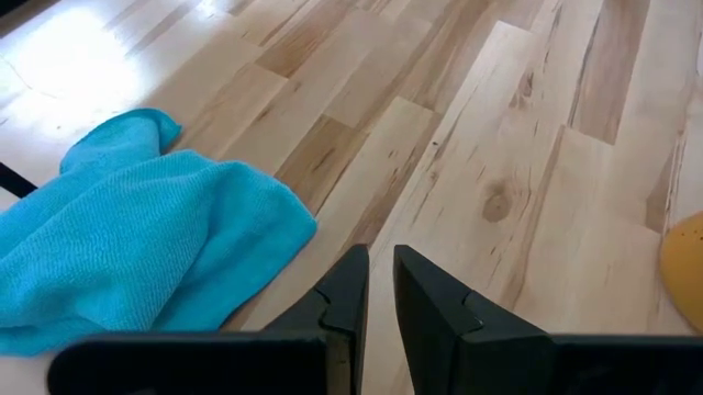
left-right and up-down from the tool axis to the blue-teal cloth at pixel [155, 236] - 11.3 cm left and 2.4 cm down
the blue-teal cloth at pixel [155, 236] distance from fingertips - 13.4 cm
